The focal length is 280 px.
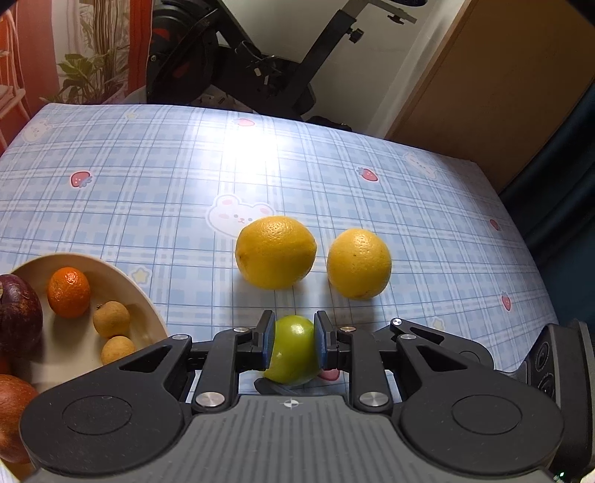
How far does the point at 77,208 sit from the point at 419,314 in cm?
35.4

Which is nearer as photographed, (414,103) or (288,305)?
(288,305)

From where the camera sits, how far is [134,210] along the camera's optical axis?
226 millimetres

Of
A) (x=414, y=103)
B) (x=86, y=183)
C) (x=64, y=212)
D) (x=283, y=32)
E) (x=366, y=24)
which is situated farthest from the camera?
(x=283, y=32)

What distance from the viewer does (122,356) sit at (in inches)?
5.63

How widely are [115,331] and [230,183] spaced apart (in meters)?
0.182

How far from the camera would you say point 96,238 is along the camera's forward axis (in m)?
0.200

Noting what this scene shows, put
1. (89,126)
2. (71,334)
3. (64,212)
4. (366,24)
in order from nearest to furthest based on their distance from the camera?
(71,334) → (64,212) → (89,126) → (366,24)

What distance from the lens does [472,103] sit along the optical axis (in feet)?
1.404

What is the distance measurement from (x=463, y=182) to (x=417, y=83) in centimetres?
24.1

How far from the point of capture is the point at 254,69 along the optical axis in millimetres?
636

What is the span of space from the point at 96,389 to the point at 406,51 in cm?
125.6

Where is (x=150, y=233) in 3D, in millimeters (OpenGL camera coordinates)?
(-127, 20, -219)

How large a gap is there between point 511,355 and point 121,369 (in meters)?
0.396

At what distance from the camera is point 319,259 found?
10.02 inches

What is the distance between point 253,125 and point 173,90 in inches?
35.57

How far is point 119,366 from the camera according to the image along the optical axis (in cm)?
6.6

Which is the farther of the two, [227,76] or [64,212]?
[227,76]

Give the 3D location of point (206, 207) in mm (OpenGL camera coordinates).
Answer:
(-84, 46, -250)

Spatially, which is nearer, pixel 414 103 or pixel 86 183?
pixel 86 183

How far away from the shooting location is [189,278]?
210 millimetres

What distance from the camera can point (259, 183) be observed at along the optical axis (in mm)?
285

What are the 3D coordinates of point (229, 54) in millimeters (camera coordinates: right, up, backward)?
(-241, 732, -792)
